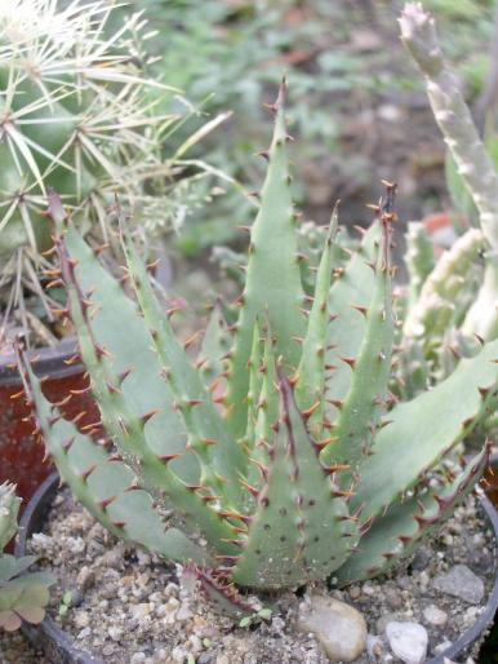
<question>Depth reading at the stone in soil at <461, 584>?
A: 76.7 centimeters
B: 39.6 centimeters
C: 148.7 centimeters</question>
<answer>B</answer>
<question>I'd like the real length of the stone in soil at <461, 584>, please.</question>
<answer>1.3 centimeters.</answer>
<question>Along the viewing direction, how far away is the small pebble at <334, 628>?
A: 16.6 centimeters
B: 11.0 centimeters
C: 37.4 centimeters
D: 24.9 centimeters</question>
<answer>C</answer>
